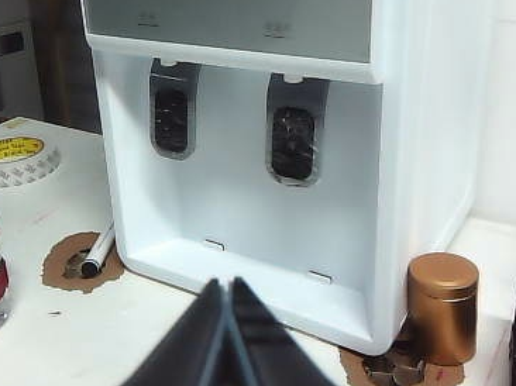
Which border of the frame, left or right, lies nearest the tape roll? Return JSON.
Answer: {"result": "left"}
Were the tape roll exchanged with an item placed at the very middle of the picture, in which direction, right or left, would the tape roll be carried? Return JSON.
Answer: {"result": "right"}
